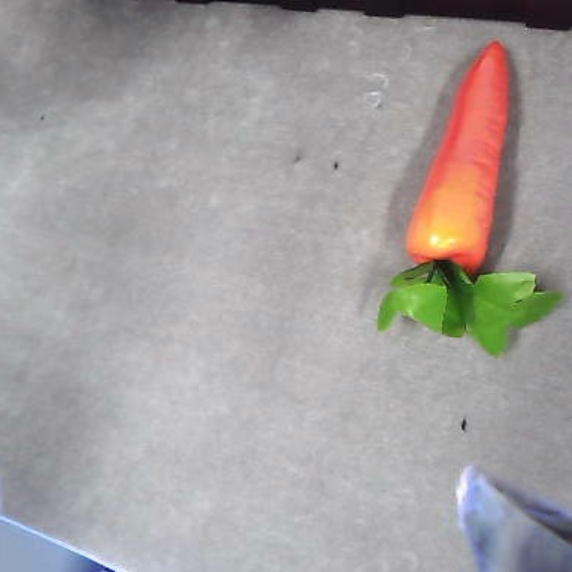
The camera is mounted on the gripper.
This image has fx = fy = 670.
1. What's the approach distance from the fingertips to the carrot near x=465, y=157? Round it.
24cm or so.
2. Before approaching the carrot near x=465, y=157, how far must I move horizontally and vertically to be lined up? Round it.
Approximately 12cm to the right and 4cm up.
